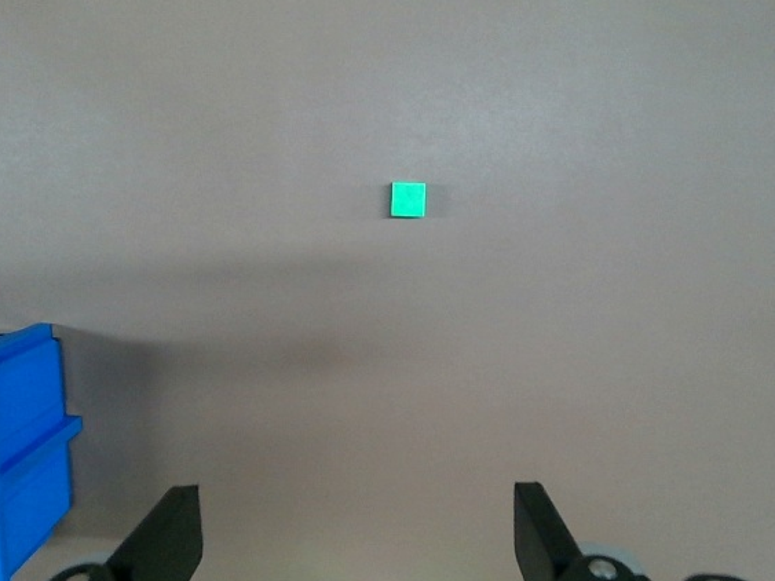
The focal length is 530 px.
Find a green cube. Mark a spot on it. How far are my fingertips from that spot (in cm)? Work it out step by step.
Where the fingertips would meet: at (357, 493), depth ≈ 16.4 cm
Green cube: at (409, 194), depth ≈ 56.1 cm
Ahead = object depth - fingertip depth = 56.1 - 16.4 = 39.7 cm
Right of the fingertips ≈ 2.8 cm
Down from the fingertips ≈ -17.0 cm
Distance = √(ahead² + right² + down²) = √(39.7² + 2.8² + (-17.0)²) = 43.3 cm
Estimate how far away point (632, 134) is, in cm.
57.0
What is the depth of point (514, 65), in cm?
55.6
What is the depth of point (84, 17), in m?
0.549
